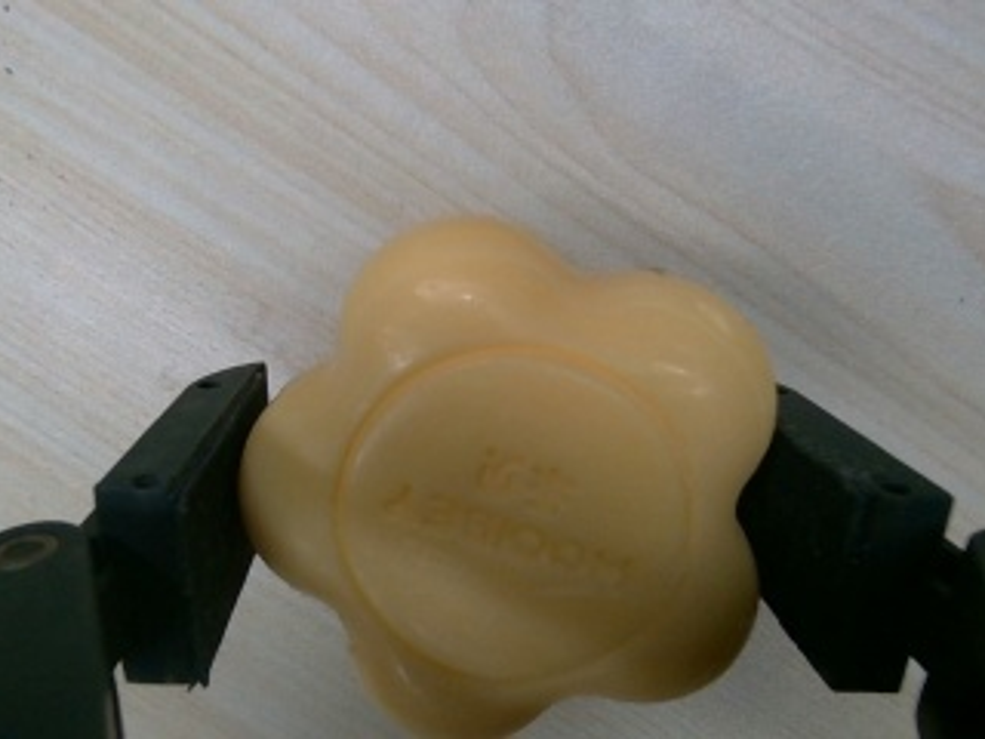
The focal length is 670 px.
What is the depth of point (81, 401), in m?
0.13
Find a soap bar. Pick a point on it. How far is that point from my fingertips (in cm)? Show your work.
Where the fingertips would meet: pixel (476, 408), depth ≈ 11.2 cm
Soap bar: pixel (500, 466), depth ≈ 6.9 cm
Ahead = object depth − fingertip depth = 6.9 − 11.2 = -4.3 cm
Right of the fingertips ≈ -0.1 cm
Down from the fingertips ≈ 0.4 cm
Straight-line distance = √(ahead² + right² + down²) = √((-4.3)² + (-0.1)² + 0.4²) = 4.3 cm
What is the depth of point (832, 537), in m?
0.07
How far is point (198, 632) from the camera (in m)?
0.07
